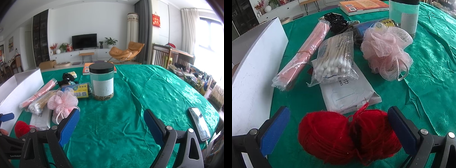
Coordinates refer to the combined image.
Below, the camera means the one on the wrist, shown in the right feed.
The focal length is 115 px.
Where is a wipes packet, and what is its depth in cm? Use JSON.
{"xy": [347, 93], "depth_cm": 16.4}
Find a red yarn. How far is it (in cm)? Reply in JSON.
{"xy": [349, 136], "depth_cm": 9.6}
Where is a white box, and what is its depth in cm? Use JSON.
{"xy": [248, 79], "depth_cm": 14.5}
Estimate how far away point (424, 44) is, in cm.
23.4
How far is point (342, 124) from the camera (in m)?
0.101
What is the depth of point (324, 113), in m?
0.115
